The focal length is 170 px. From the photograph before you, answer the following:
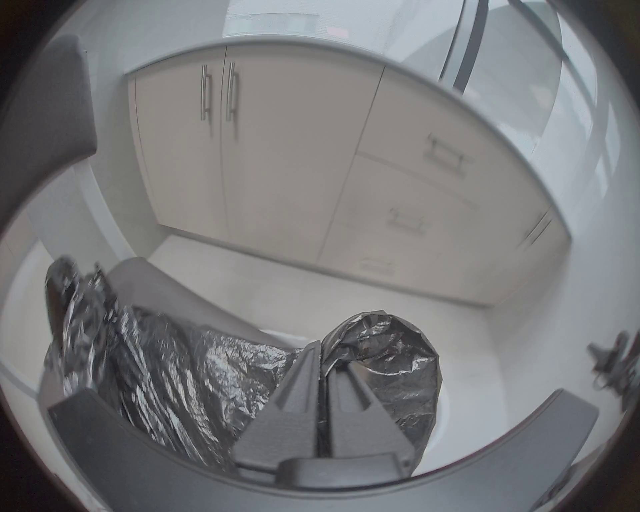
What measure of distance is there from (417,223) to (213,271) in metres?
0.828

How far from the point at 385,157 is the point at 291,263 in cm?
61.1

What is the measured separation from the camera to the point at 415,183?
16.59 inches

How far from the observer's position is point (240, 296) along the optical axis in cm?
65.2

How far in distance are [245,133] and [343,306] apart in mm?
723

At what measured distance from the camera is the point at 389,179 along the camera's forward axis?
428mm

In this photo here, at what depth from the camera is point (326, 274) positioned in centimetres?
83.8

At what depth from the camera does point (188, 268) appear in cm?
66.3

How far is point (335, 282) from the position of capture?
81.8 cm

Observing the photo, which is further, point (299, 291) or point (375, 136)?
point (299, 291)

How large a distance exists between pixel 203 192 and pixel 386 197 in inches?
23.97

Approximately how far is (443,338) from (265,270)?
968 mm

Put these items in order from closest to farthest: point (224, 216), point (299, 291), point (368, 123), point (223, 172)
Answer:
point (368, 123), point (223, 172), point (224, 216), point (299, 291)

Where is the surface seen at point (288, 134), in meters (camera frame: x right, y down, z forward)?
(-0.079, -0.308, 0.376)

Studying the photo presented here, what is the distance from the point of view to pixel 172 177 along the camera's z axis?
468 mm

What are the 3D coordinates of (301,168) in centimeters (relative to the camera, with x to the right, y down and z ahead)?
(-5.0, -24.1, 43.8)

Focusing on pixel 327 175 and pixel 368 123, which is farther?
pixel 327 175

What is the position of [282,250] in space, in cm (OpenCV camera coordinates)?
(-14.6, -2.3, 67.2)

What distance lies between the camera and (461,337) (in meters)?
0.754

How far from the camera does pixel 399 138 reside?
0.348 metres

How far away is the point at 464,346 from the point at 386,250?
2.544 ft

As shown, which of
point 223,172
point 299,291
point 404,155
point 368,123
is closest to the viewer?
point 368,123

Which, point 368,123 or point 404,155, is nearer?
point 368,123
